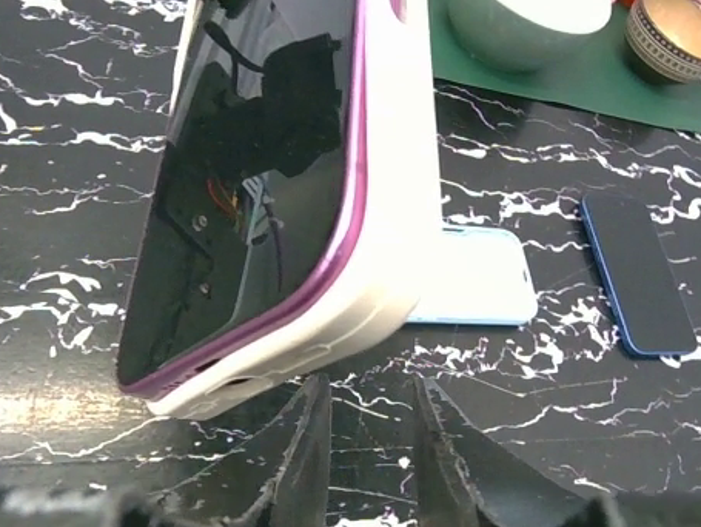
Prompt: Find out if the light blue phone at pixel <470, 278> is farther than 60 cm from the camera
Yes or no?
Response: no

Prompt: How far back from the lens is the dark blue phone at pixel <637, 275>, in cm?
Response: 48.1 cm

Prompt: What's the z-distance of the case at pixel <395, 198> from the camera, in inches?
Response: 2.8 in

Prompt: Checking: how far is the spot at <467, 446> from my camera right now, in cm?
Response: 9.6 cm

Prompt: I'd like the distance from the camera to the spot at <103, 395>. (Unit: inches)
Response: 12.6 in

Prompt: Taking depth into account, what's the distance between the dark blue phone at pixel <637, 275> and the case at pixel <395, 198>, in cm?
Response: 47.0 cm

